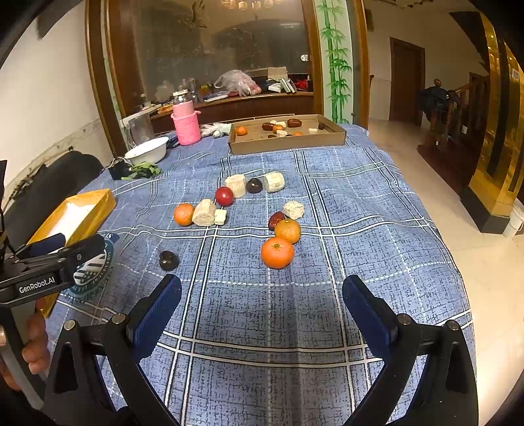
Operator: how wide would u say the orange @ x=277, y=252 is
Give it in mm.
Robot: 34 millimetres
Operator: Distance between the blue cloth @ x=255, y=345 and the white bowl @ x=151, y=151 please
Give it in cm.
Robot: 53.5 centimetres
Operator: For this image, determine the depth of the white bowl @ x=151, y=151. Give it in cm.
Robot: 48.2 centimetres
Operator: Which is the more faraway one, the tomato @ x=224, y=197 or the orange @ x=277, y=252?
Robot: the tomato
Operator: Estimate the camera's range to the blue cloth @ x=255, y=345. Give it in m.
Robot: 0.153 metres
